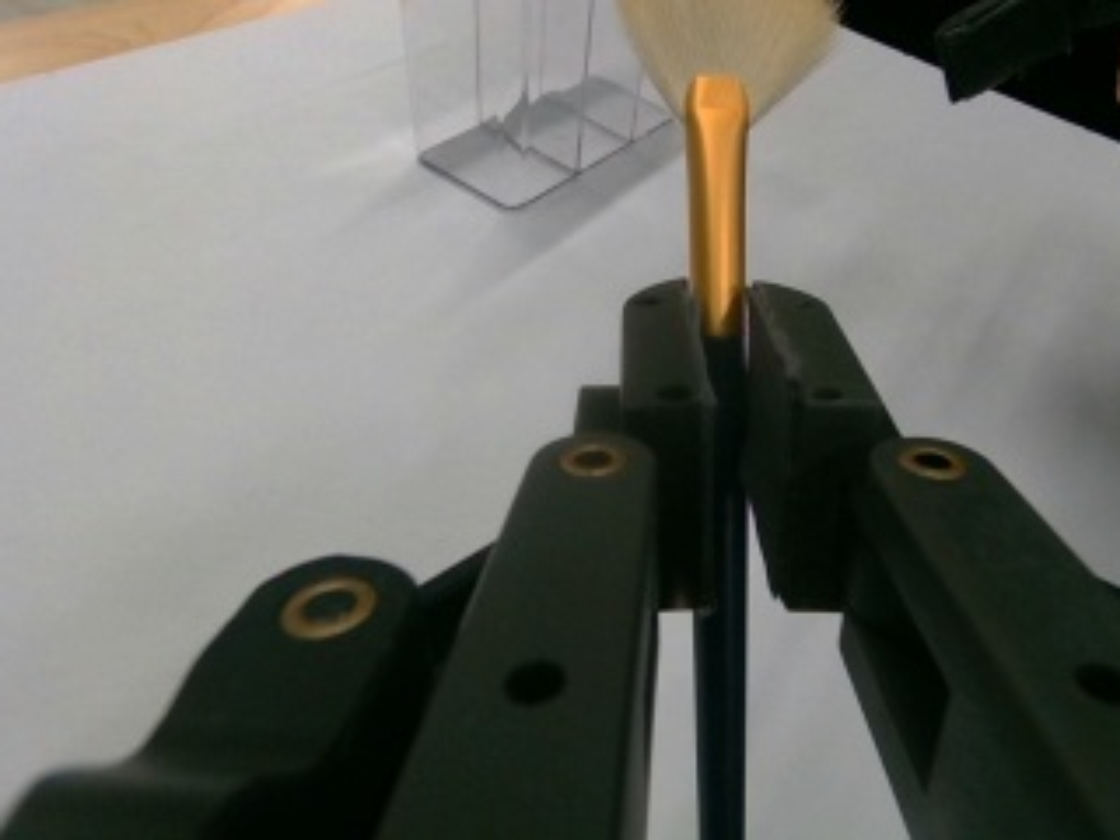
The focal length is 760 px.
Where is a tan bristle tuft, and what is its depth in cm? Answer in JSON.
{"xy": [750, 40], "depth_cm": 9.9}
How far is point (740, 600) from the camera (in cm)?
9.9
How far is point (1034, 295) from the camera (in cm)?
34.4
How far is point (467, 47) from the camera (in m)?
0.287
